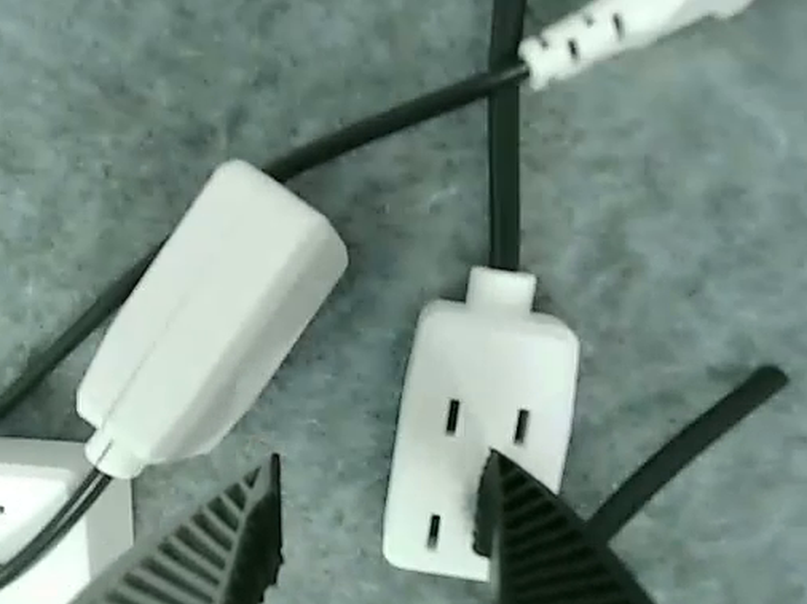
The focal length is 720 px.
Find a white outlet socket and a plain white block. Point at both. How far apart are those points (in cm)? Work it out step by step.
White outlet socket: pixel (479, 440), depth: about 12.2 cm
Plain white block: pixel (212, 333), depth: about 10.7 cm
Offset in the image plane: about 4.6 cm
Depth offset = 12.2 - 10.7 = 1.5 cm
Straight-line distance = sqrt(offset in the image plane^2 + depth offset^2) = sqrt(4.6^2 + 1.5^2) = 4.8 cm
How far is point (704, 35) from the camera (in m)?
0.104
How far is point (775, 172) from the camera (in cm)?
11.2
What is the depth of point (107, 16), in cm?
11.7
